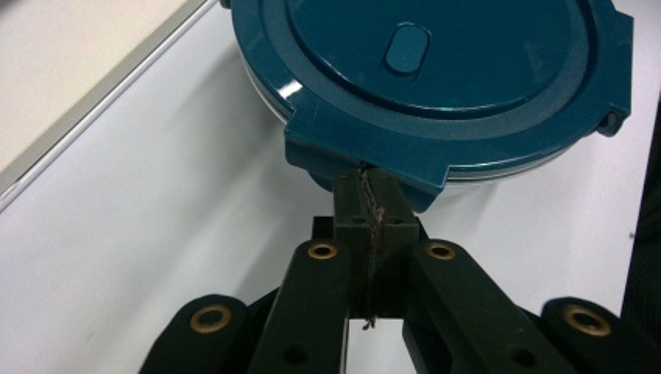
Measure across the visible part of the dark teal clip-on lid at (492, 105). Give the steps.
Actual span ~ 10.6 cm
Edge pixels: (272, 105), (629, 105)
Span in the image = 629 - 272 = 357 px
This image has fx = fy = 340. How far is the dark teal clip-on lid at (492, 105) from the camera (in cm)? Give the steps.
Depth = focal length * actual span / span in the image = 340 * 10.6 / 357 = 10.1 cm
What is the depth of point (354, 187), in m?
0.09
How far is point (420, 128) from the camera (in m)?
0.10
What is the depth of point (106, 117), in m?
0.18
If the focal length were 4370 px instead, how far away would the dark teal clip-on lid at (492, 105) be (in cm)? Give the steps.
Depth = focal length * actual span / span in the image = 4370 * 10.6 / 357 = 129.8 cm
